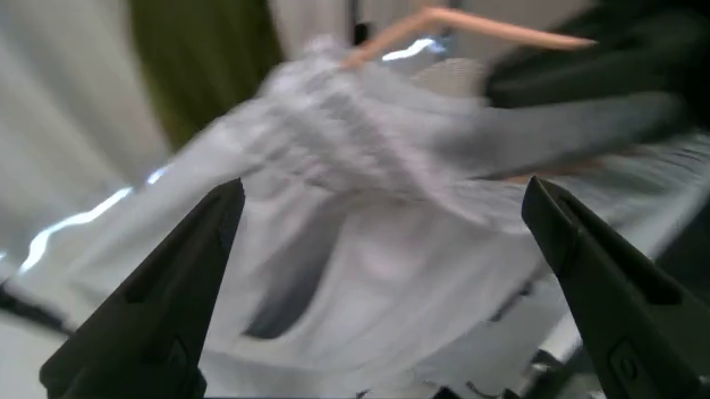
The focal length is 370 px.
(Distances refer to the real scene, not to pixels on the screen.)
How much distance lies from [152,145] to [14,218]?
1.565 feet

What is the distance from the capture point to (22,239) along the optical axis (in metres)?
1.215

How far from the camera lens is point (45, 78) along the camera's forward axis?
99.1 centimetres

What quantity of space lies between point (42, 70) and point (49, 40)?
3.40 inches

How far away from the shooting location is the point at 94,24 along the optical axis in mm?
987

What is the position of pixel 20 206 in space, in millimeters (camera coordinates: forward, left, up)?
(1185, 1083, -24)

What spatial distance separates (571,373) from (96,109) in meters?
1.344

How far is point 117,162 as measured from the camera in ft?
4.202

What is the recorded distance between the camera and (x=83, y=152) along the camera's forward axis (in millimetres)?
1190

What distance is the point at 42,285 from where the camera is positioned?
1188 millimetres

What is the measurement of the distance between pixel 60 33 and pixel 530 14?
1536mm

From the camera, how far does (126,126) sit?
1232 mm

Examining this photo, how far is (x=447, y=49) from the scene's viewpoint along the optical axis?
5.798 feet

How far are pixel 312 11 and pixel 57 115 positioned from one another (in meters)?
0.918

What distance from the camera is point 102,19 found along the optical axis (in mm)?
990

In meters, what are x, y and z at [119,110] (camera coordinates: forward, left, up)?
(1.179, 0.756, 0.286)

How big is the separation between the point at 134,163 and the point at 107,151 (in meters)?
0.111

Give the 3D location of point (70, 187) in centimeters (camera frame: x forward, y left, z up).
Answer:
(124.6, 96.7, 4.1)
